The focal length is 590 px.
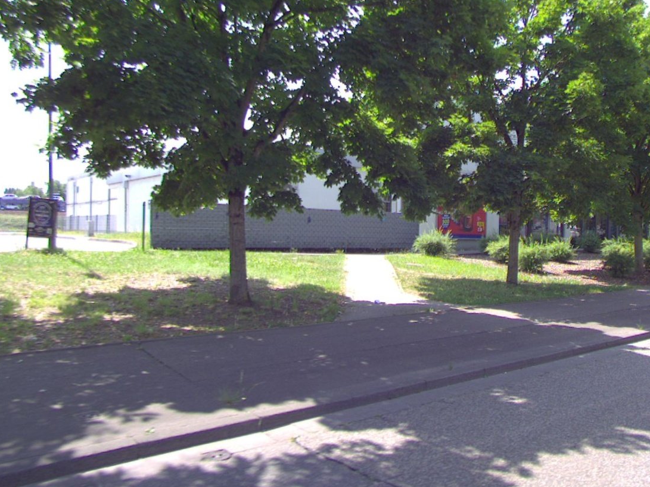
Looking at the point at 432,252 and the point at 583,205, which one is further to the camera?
the point at 432,252

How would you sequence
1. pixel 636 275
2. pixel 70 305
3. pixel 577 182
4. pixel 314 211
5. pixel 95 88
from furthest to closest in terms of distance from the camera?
1. pixel 314 211
2. pixel 636 275
3. pixel 577 182
4. pixel 70 305
5. pixel 95 88

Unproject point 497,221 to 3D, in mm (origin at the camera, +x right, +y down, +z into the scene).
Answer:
(8341, -1022, 28133)

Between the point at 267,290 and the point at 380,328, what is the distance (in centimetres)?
350

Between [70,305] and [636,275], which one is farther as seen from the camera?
[636,275]

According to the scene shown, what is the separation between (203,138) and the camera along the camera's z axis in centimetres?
1007

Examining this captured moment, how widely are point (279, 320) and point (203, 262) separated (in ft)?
20.1

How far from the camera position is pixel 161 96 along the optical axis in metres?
7.26

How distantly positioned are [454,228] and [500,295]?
13.8m

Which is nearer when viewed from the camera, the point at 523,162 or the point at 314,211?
the point at 523,162

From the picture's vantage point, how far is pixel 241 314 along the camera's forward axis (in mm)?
9214

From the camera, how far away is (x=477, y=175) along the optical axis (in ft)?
46.8

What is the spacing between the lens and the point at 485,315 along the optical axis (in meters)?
10.2

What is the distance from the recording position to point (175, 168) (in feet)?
37.3

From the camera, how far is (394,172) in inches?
440

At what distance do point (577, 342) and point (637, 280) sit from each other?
36.7ft

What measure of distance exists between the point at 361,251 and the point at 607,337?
14933mm

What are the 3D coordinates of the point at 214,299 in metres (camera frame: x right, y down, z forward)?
(-1.91, 0.94, 10.45)

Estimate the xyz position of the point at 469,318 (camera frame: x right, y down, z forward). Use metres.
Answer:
(2.47, 1.22, 9.91)

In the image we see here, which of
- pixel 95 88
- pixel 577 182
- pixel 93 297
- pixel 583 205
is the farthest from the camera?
pixel 583 205

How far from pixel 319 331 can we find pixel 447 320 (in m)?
2.44

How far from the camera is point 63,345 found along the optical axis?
694 cm

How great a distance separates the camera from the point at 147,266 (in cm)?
1368
